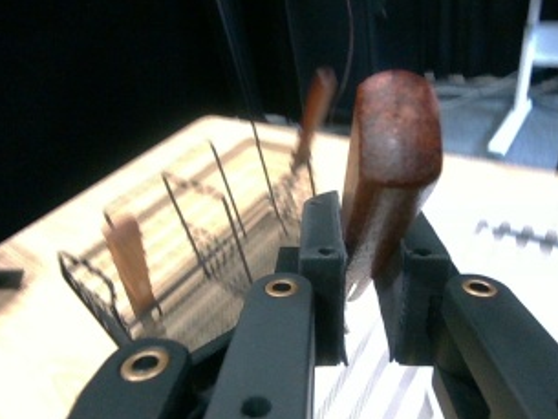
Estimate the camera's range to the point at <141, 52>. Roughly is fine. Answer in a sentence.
That's 122 cm.
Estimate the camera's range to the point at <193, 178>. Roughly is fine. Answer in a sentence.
That's 63 cm.
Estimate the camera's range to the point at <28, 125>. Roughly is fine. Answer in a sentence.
That's 100 cm.
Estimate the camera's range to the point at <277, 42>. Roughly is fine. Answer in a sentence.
That's 156 cm.
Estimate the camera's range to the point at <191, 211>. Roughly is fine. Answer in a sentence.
That's 56 cm.
